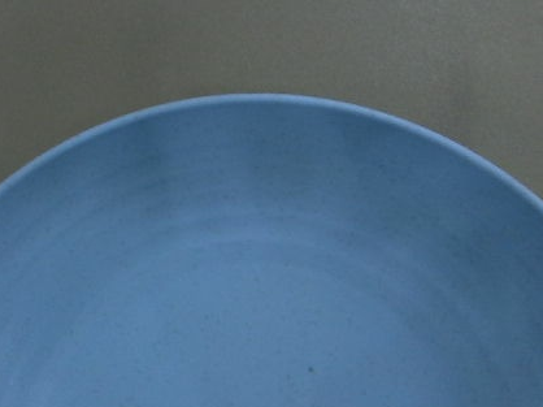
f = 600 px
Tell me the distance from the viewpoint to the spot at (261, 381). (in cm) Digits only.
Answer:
18.1
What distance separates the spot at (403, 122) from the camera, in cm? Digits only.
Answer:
16.9
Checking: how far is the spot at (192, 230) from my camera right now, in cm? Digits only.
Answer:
18.6
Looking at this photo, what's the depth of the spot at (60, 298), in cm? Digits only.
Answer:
17.9
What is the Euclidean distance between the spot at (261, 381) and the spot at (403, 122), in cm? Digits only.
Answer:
8.6
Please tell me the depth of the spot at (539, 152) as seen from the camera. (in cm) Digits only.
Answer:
19.7
